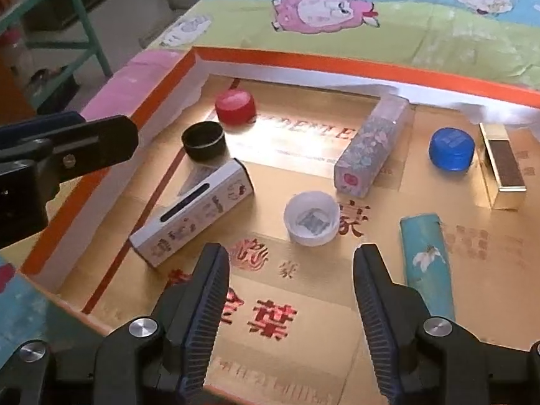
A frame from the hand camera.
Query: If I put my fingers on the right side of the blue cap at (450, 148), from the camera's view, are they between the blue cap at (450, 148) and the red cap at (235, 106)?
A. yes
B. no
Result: B. no
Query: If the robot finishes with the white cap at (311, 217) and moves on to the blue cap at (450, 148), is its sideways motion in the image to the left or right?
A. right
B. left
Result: A. right
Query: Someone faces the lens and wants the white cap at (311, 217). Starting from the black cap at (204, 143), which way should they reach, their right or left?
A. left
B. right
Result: A. left
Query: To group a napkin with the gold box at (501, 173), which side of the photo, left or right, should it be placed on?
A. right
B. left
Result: A. right
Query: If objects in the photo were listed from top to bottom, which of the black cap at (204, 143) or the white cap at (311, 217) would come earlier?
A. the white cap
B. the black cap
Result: B. the black cap
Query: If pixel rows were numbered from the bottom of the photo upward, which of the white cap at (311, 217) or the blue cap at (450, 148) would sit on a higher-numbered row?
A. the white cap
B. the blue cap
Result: B. the blue cap
